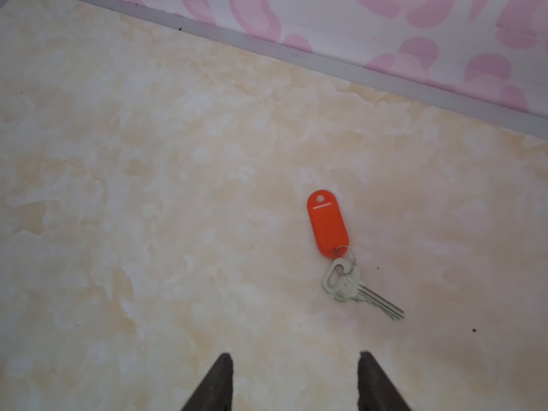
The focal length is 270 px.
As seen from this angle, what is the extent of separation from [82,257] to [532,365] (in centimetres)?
31.1

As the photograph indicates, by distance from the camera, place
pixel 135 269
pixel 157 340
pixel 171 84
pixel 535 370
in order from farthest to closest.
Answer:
pixel 171 84 > pixel 135 269 > pixel 157 340 > pixel 535 370

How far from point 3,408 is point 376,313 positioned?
0.258m

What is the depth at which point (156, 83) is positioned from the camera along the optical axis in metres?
0.277

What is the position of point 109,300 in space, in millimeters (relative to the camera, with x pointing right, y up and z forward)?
(-120, -66, 203)

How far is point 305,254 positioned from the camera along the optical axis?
0.185m

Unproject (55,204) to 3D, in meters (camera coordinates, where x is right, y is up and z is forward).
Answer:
(-0.188, 0.000, 0.245)

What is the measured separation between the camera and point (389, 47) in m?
0.229

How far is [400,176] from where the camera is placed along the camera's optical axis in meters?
0.191

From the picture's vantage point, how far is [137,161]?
0.246m

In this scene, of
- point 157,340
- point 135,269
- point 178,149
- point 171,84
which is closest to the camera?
point 157,340

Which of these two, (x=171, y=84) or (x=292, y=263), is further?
(x=171, y=84)

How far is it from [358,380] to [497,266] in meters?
0.136

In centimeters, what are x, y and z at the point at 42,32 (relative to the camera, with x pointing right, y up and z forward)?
(-27.6, 19.4, 34.7)

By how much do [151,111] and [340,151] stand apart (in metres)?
0.182

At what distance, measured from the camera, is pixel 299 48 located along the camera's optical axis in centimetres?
27.2

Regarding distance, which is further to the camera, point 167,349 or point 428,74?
point 428,74

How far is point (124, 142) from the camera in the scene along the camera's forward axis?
10.11 inches

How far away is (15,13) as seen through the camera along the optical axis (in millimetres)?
374

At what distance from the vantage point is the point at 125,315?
0.196 meters

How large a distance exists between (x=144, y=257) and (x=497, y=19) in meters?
0.295

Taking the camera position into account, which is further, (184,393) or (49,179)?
(49,179)

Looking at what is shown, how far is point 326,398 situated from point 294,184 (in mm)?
135
